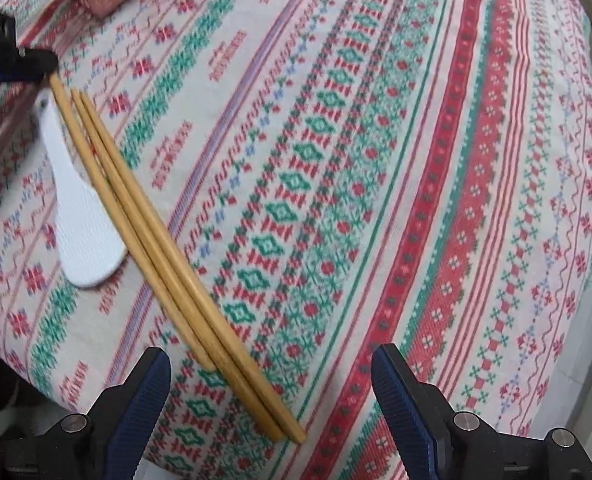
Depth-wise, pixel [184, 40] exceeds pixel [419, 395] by 80 millimetres.
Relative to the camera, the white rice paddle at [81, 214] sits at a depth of 142 millimetres.
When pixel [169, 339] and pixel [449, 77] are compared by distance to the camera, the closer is pixel [169, 339].
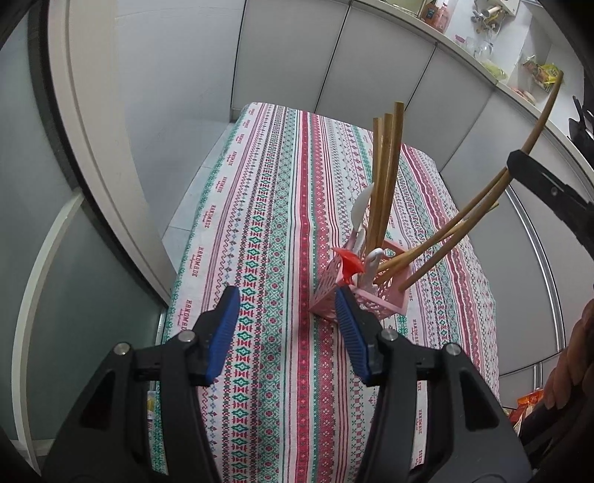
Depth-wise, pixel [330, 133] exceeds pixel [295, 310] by 279 millimetres.
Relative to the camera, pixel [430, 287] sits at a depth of 371 millimetres.
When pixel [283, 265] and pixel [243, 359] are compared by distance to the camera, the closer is pixel [243, 359].
